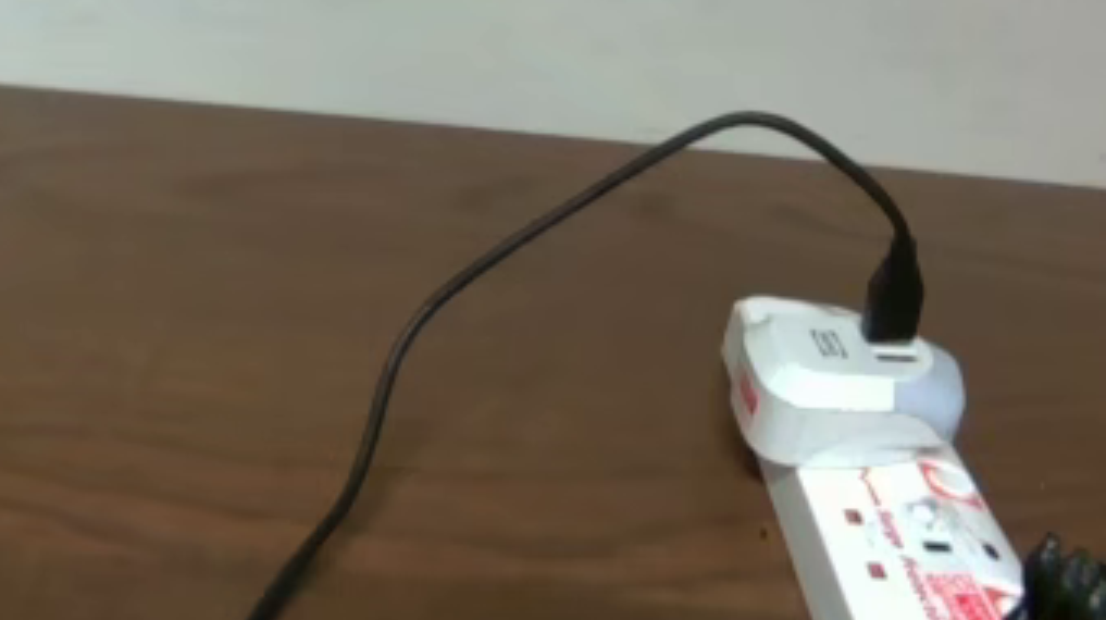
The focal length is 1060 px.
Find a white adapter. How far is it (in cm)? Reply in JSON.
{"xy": [846, 406], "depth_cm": 32.7}
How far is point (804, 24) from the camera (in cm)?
58.8
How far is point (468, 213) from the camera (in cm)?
51.7
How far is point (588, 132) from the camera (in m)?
0.625
